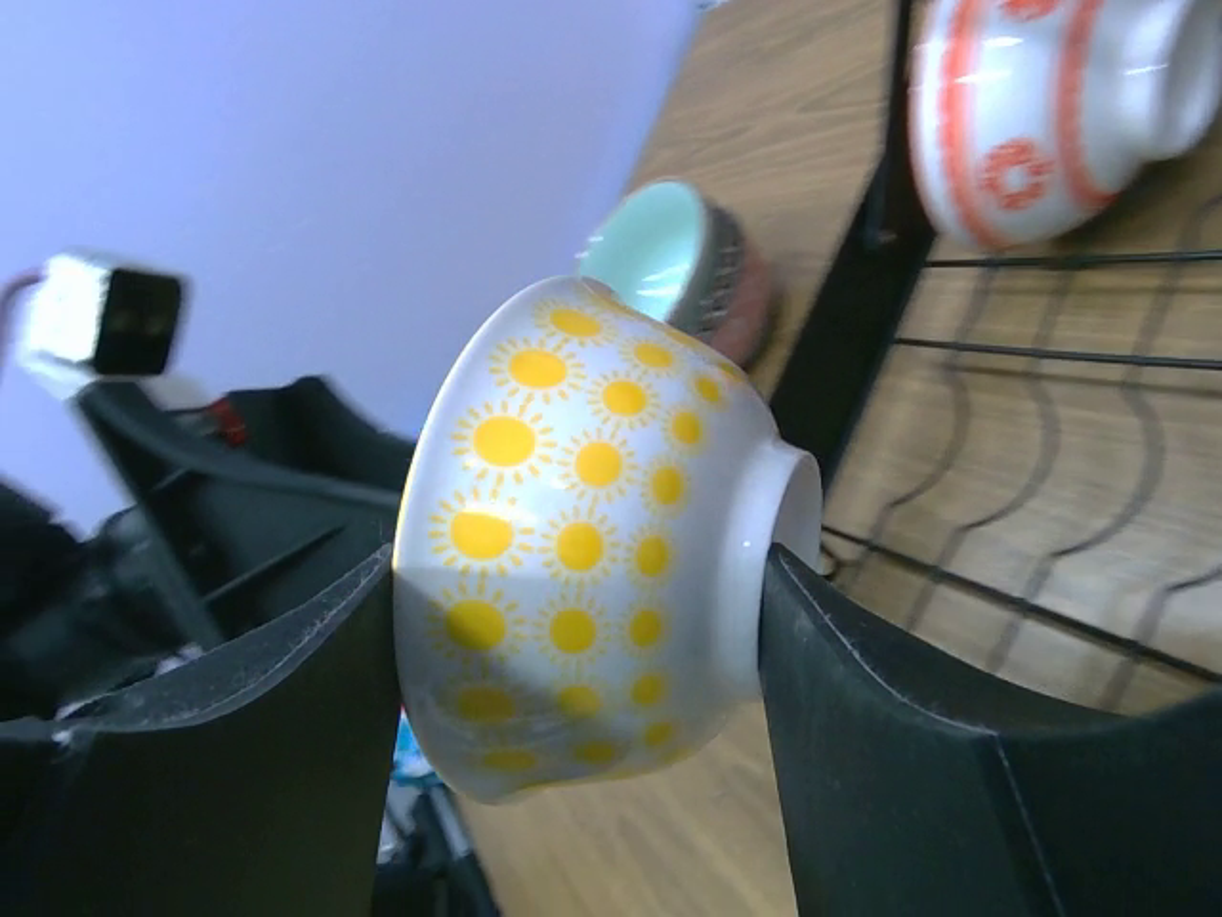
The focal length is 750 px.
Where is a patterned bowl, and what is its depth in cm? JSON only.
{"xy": [604, 482], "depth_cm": 12.6}
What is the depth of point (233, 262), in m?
0.62
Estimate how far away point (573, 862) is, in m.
0.43
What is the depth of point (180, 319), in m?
0.30
